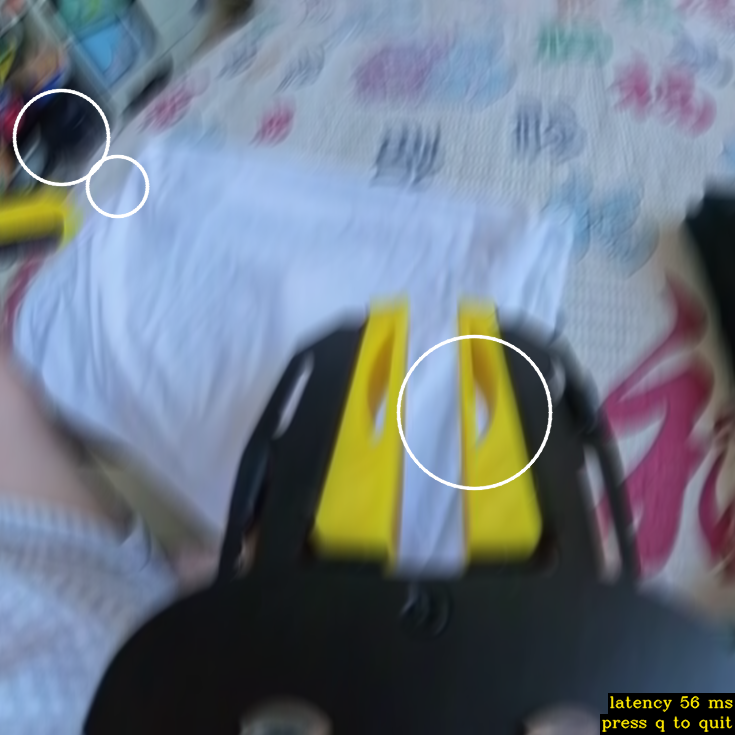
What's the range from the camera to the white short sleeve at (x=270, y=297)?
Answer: 25.5cm
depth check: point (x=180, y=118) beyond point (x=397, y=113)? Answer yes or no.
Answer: yes
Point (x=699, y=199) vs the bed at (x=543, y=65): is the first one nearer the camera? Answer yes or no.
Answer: yes
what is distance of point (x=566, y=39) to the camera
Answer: 28.4cm
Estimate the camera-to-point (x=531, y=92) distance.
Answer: 26.9cm
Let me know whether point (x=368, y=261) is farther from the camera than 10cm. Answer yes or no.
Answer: yes
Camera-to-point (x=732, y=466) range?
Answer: 14.8cm
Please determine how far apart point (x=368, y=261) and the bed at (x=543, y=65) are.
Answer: 29.3cm
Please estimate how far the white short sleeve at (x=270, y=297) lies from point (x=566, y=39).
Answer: 42.7cm
